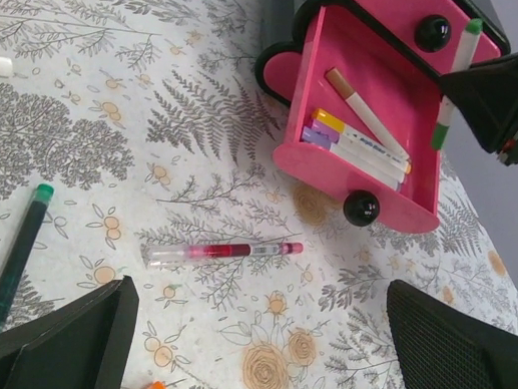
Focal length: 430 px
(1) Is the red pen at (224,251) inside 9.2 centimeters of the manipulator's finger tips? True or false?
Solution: false
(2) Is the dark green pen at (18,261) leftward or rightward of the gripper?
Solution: left
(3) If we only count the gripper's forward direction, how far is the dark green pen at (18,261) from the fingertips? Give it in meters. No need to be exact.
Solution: 0.05
